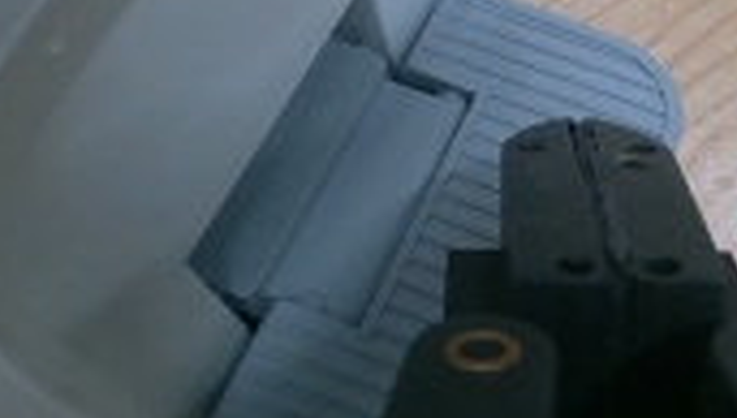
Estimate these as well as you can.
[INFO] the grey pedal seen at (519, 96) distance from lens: 12.5 cm.
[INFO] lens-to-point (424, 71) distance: 12.7 cm.
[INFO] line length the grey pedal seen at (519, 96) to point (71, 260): 6.8 cm.
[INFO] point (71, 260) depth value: 7.7 cm.
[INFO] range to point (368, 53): 12.4 cm.
